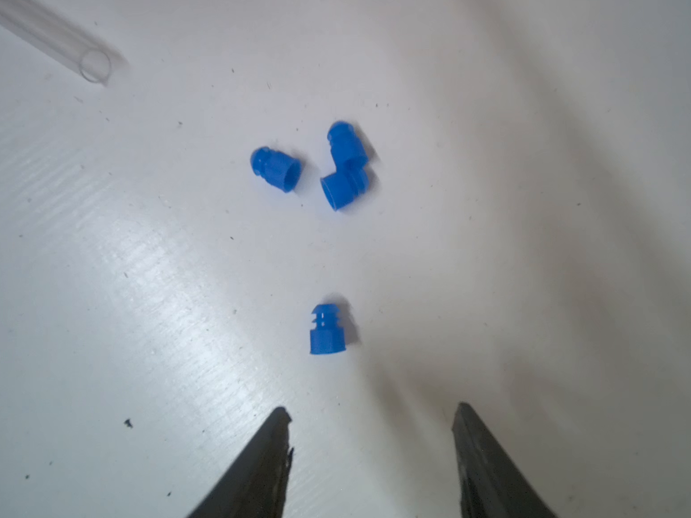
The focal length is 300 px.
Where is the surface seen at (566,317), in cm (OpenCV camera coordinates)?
(12.3, 3.0, 15.9)

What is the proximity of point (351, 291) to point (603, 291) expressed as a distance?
14.2 cm

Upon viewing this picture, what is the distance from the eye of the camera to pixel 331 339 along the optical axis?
0.14 metres

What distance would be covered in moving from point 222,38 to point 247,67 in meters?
0.02

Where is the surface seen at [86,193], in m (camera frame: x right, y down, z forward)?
(-0.129, -0.031, 0.159)

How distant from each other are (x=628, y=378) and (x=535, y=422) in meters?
0.06

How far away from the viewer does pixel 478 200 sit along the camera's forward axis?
163 mm

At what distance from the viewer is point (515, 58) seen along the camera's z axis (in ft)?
0.55

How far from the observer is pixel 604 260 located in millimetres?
162

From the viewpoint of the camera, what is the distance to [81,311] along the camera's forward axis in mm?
155

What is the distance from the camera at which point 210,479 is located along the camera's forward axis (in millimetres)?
151

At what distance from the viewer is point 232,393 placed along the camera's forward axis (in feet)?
0.51

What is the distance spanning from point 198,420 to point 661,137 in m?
0.30

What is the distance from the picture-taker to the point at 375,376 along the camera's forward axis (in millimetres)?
155

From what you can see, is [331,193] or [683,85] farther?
[683,85]

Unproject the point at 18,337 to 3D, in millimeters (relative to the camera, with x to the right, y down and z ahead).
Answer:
(-155, 35, 154)

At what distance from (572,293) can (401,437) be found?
119 millimetres

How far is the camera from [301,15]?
0.547 ft

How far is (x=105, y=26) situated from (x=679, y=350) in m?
0.35
